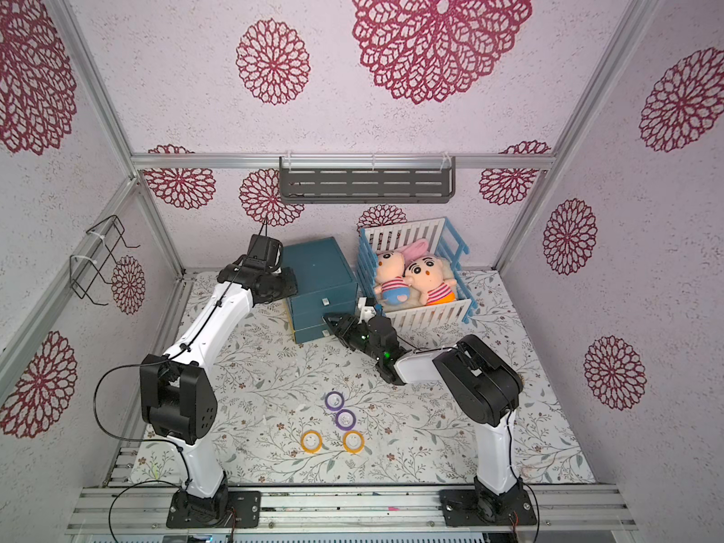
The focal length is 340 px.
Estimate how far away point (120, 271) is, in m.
0.938
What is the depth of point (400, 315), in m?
1.000
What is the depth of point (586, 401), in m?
0.873
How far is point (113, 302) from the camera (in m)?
0.912
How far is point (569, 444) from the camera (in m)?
0.852
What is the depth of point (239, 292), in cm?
59.2
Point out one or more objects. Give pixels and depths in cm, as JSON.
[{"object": "plush doll orange striped shirt", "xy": [426, 274], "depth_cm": 102.2}, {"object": "aluminium base rail", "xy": [398, 508], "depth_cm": 77.0}, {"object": "plush doll blue striped shirt", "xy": [396, 292], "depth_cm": 103.1}]
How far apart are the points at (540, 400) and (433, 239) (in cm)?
58.0
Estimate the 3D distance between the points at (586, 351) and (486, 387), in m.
0.527
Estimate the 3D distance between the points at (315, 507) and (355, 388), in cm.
30.8
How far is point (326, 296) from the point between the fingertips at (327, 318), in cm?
7.2
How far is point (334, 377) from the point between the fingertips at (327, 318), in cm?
17.0
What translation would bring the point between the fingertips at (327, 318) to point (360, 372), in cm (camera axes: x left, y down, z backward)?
-9.5, 15.7, -1.9
